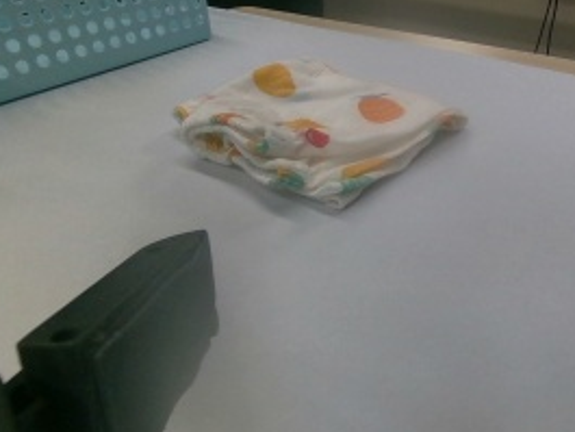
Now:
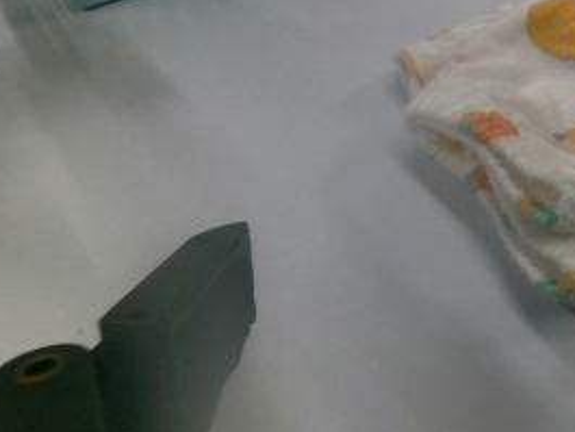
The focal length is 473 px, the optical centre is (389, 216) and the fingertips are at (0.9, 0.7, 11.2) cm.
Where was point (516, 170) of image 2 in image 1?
[243, 130]
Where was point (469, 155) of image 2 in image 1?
[225, 143]
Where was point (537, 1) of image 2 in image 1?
[257, 68]
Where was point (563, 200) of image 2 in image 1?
[267, 131]
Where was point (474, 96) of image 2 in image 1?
[219, 109]
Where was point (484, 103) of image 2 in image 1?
[226, 110]
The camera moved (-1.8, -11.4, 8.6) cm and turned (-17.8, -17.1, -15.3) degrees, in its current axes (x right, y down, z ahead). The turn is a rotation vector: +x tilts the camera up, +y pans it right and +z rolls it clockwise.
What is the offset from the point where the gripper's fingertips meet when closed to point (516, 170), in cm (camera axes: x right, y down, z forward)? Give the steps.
Match in image 1: (243, 130)
Lens distortion: small
Corrected for the turn = (243, 130) rotated by (17.8, 17.1, 15.3) degrees = (430, -49)
Disparity in y = -49 - 170 = -219 px
Pixels from centre = -49 - 216 = -265 px
Depth = (focal length * move down - pixels from centre * move ahead) / disparity = (473 * (-11.4) - (-265) * 8.6) / (-219) = (-5392.2 - (-2279)) / (-219) = -3113.2 / (-219) = 14.2 cm
Right of the camera = (x - centre x) * depth / focal length = (516 - 389) * 14.2 / 473 = 3.8 cm
Down from the camera = (y - centre y) * depth / focal length = (170 - 216) * 14.2 / 473 = -1.4 cm
From the fingertips = (right, down, depth) - fingertips = (3.8, -1.4, 14.2) - (0.9, 0.7, 11.2) = (2.9, -2.1, 3.0) cm
Is that point where the fingertips would close? no
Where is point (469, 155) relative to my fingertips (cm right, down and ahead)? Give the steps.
Match in image 1: (225, 143)
Lens distortion: small
Corrected for the turn = (225, 143) rotated by (17.8, 17.1, 15.3) degrees = (409, -37)
Disparity in y = -37 - 155 = -192 px
Pixels from centre = -37 - 216 = -253 px
Depth = (focal length * move down - pixels from centre * move ahead) / disparity = (473 * (-11.4) - (-253) * 8.6) / (-192) = (-5392.2 - (-2175.8)) / (-192) = -3216.4 / (-192) = 16.8 cm
Right of the camera = (x - centre x) * depth / focal length = (469 - 389) * 16.8 / 473 = 2.8 cm
Down from the camera = (y - centre y) * depth / focal length = (155 - 216) * 16.8 / 473 = -2.2 cm
From the fingertips = (right, down, depth) - fingertips = (2.8, -2.2, 16.8) - (0.9, 0.7, 11.2) = (1.9, -2.9, 5.6) cm
Is that point where the fingertips would close? no
